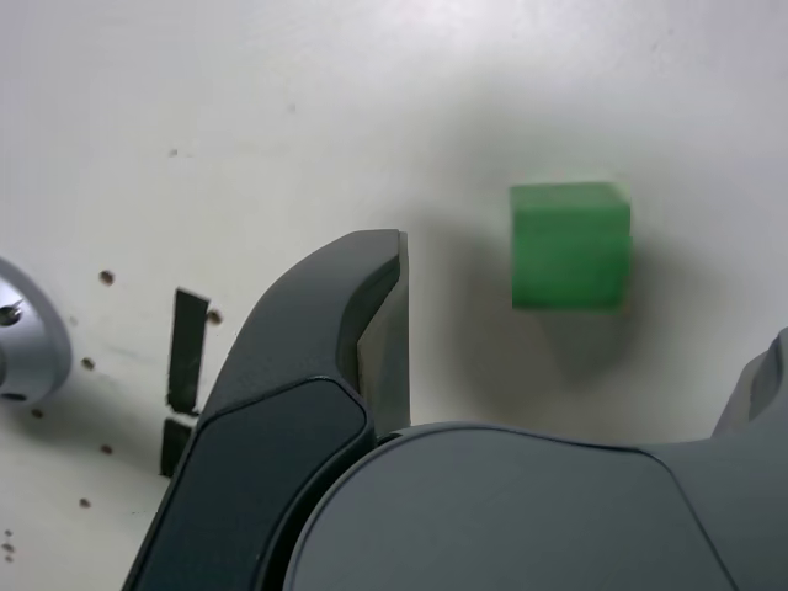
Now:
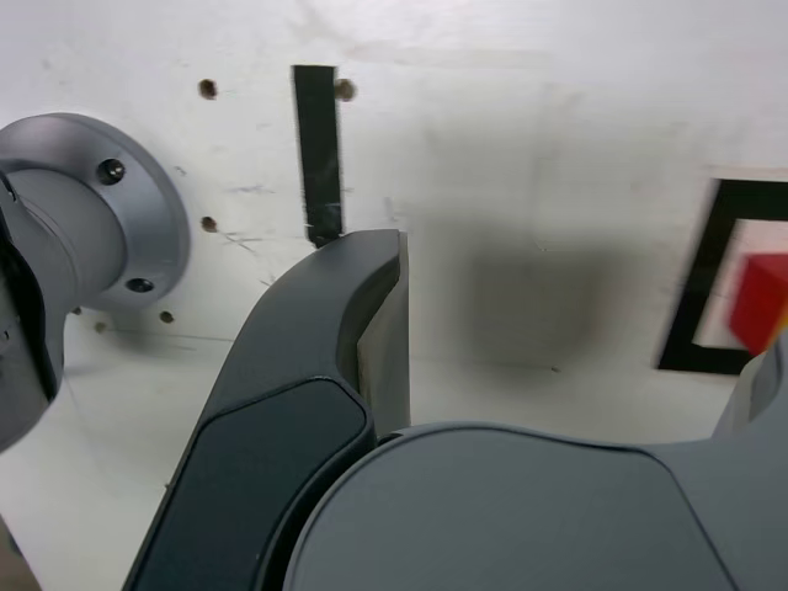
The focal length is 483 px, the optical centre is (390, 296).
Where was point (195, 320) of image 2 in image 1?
[61, 423]
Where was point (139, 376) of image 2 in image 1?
[2, 445]
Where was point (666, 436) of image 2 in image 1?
out of view
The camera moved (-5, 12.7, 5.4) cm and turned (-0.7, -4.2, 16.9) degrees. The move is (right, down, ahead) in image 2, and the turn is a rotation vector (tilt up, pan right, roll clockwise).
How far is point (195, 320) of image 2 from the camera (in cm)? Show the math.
Same point in image 1: (61, 423)
Lens distortion: small
Corrected for the turn = (61, 423) rotated by (0.7, 4.2, -16.9) degrees = (158, 492)
Parallax in y = 492 - 320 = 172 px
Pixels from centre = 492 - 296 = 196 px
Depth = (focal length * move down - pixels from centre * move ahead) / parallax = (483 * 12.7 - 196 * 5.4) / 172 = (6134.1 - 1058.4) / 172 = 5075.7 / 172 = 29.5 cm
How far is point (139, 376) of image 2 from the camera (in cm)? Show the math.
Same point in image 1: (2, 445)
Lens distortion: small
Corrected for the turn = (2, 445) rotated by (0.7, 4.2, -16.9) degrees = (113, 527)
Parallax in y = 527 - 376 = 151 px
Pixels from centre = 527 - 296 = 231 px
Depth = (focal length * move down - pixels from centre * move ahead) / parallax = (483 * 12.7 - 231 * 5.4) / 151 = (6134.1 - 1247.4) / 151 = 4886.7 / 151 = 32.4 cm
